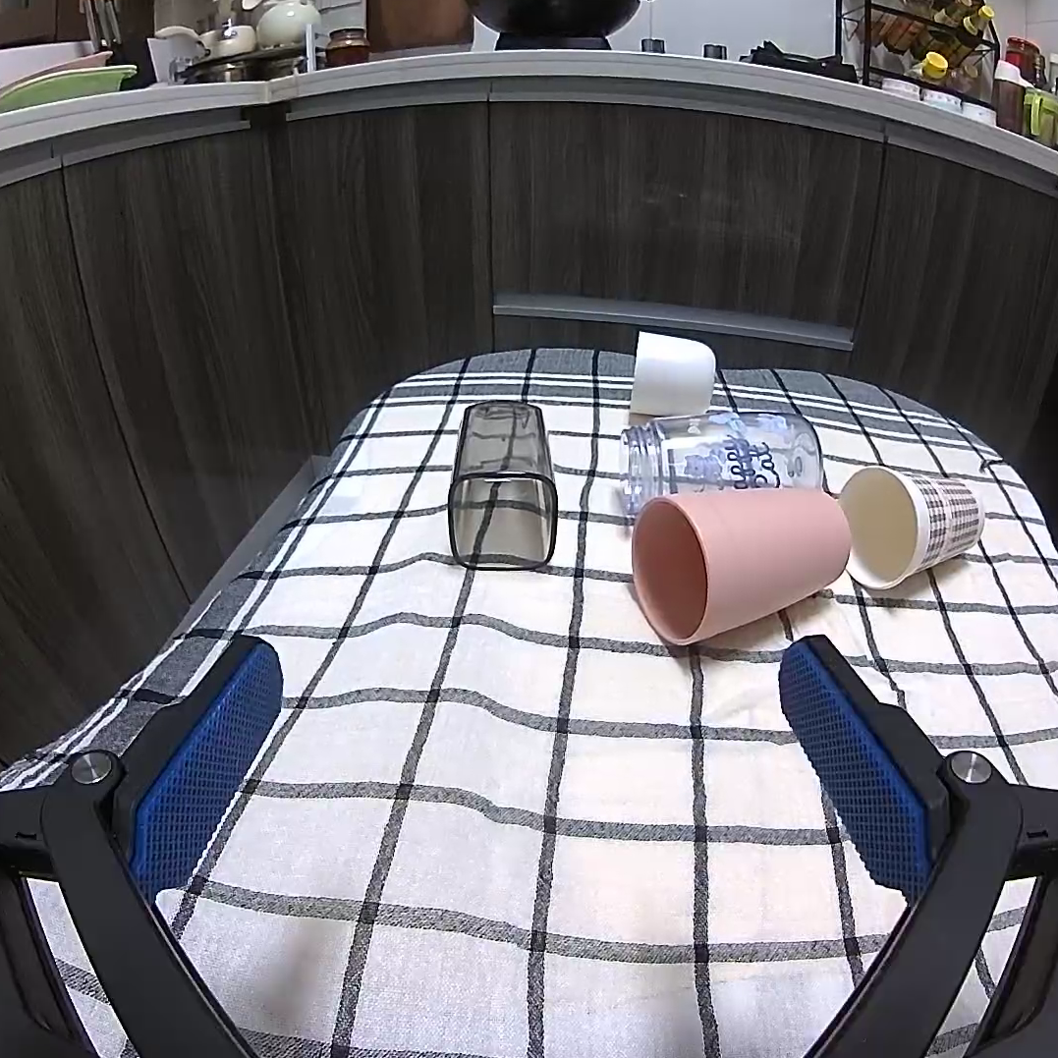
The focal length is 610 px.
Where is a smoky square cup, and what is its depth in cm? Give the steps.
Position in the image: (504, 501)
Edges: (502, 402), (502, 569)
Apparent size = 569 - 402 = 167 px
Real size ≈ 10.3 cm
Depth = focal length * real size / apparent size = 610 * 10.3 / 167 = 37.6 cm
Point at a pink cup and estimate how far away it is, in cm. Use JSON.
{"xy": [740, 565], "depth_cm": 26.5}
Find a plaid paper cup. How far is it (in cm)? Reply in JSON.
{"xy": [917, 526], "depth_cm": 28.6}
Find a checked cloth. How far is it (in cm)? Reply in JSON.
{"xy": [499, 786], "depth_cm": 22.7}
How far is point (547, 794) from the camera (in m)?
0.225
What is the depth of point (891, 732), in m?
0.073
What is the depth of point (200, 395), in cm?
80.6
